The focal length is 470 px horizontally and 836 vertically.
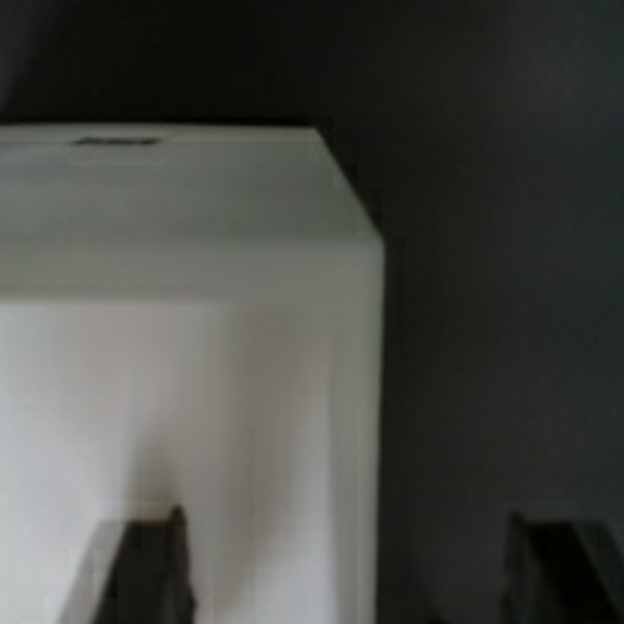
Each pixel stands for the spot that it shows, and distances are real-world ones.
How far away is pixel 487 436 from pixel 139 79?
0.152m

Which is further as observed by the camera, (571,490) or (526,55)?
(571,490)

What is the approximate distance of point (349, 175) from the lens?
17.3cm

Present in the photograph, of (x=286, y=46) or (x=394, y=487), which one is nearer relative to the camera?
(x=286, y=46)

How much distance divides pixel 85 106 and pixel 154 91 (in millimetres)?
24

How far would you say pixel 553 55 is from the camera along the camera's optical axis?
17.1 centimetres

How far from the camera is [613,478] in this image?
198mm

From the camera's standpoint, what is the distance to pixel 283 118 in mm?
168

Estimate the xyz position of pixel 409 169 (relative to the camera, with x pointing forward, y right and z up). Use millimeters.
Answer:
(174, 36, 29)

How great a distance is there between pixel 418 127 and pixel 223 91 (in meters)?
0.070

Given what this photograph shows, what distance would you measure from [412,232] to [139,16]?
10.5cm

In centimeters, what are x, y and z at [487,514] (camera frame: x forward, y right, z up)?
(19.7, 7.3, -4.7)

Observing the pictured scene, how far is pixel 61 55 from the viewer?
0.529 feet

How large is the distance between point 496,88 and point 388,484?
94 millimetres

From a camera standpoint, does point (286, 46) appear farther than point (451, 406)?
No

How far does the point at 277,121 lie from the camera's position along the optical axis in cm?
16.9

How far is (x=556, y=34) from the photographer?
170mm

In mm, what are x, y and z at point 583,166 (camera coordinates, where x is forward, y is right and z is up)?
(178, 102, 31)

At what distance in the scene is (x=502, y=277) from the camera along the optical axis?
0.597ft

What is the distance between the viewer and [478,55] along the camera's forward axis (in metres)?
0.169

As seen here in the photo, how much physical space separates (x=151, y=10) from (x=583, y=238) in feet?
0.541
